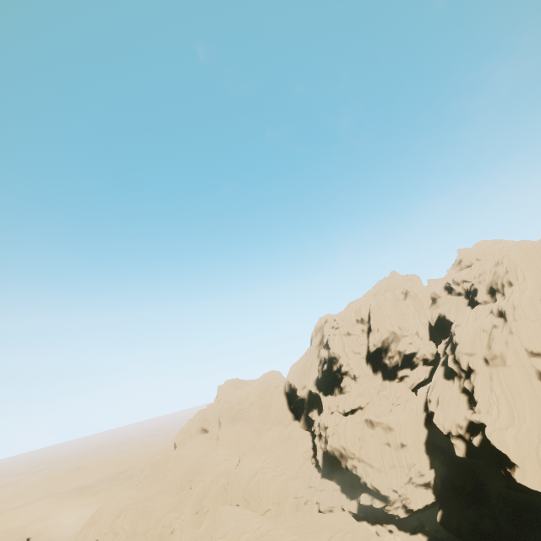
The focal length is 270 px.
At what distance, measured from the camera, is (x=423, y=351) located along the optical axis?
59.6 metres

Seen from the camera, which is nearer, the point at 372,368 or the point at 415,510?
the point at 415,510

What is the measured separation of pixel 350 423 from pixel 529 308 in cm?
3535

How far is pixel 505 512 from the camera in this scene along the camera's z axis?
34.2m

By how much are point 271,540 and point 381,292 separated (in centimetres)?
5916

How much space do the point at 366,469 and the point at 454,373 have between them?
2316 centimetres

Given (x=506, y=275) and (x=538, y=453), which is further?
(x=506, y=275)

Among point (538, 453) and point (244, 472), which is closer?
point (538, 453)

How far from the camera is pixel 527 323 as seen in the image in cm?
3819

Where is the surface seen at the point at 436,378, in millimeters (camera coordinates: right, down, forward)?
(31183, 20233, 50781)

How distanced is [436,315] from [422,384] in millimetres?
16095

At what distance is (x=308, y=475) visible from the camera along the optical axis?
58.6 metres

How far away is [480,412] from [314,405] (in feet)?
128

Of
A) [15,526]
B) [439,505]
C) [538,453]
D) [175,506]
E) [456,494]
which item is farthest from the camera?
[15,526]

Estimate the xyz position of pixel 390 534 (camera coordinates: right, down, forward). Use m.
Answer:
(20.33, 44.89, 45.97)

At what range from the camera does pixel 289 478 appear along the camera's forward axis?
58344 mm

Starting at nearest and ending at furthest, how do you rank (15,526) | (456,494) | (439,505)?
(456,494) < (439,505) < (15,526)

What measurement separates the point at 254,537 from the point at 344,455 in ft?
81.8

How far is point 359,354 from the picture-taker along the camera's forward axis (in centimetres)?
5884

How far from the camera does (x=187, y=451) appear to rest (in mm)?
69625

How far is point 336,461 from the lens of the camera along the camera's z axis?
53.2 m

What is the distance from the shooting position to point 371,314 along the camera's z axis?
5844 centimetres

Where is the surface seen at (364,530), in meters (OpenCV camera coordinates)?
(12.42, 34.26, 35.66)
